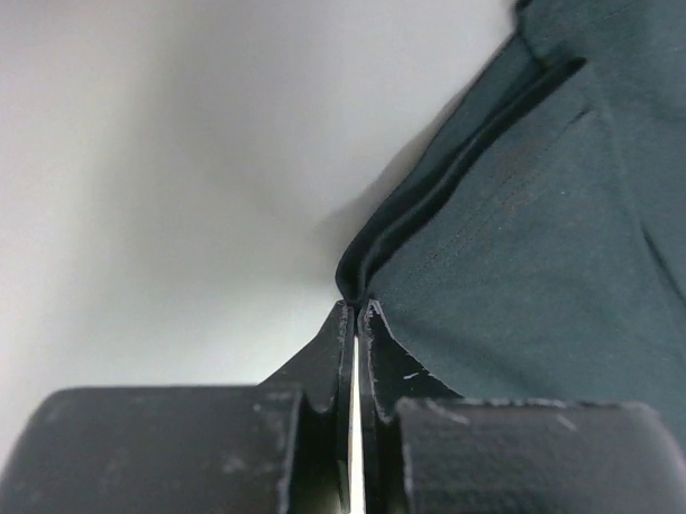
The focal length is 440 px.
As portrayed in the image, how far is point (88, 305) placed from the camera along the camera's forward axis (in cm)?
14.4

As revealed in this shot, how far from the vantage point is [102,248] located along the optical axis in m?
0.14

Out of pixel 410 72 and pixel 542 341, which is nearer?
pixel 410 72

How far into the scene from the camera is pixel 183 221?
0.14 metres

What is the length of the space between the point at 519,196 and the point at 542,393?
4.14 inches

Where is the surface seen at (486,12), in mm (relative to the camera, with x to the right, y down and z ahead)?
(46, -78, 138)

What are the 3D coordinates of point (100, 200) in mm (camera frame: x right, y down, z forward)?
(-73, -17, 133)

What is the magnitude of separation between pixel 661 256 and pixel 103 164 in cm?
22.9

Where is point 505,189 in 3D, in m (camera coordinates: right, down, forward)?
(0.061, -0.026, 0.163)

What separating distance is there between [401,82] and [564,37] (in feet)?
0.20

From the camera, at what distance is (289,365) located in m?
0.09

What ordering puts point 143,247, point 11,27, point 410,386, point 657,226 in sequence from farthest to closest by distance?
point 657,226 → point 143,247 → point 11,27 → point 410,386

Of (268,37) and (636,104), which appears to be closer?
(268,37)

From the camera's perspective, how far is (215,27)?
0.12 m

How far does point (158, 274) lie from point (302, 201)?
0.05m

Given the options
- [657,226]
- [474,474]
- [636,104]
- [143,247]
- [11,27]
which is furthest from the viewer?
[657,226]

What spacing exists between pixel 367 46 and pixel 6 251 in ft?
0.41

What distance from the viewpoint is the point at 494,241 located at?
0.556ft

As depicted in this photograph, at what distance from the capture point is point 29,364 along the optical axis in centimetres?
14.7

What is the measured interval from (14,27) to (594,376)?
0.866 ft

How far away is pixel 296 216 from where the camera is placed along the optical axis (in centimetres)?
14.9

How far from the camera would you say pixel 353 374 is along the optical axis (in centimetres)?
9.2

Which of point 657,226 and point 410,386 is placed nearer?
point 410,386
